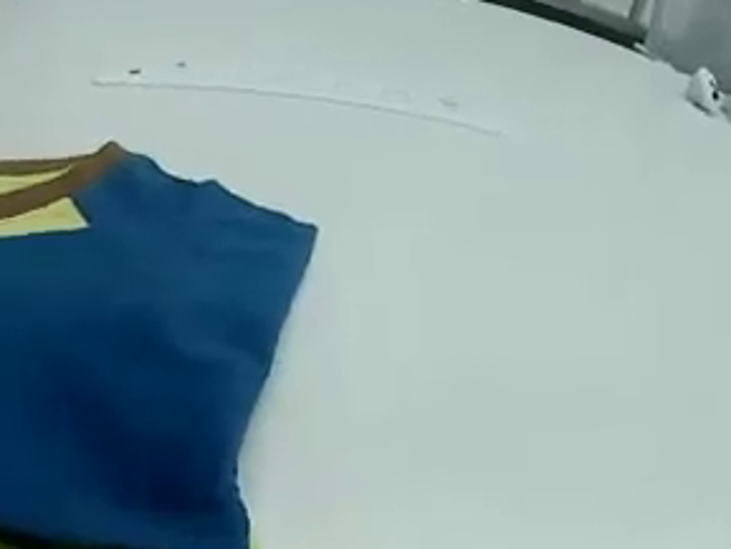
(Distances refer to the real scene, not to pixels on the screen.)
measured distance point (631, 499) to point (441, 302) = 10.2 cm
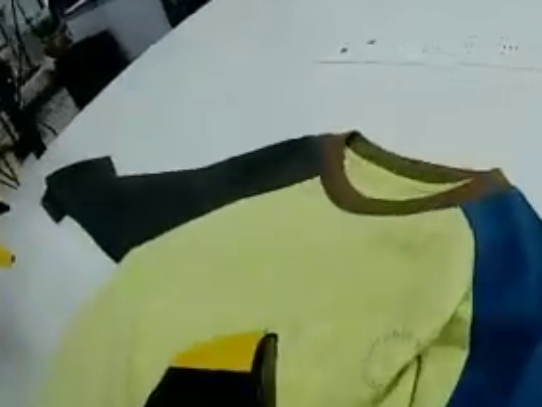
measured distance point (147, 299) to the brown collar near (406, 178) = 21.3 cm
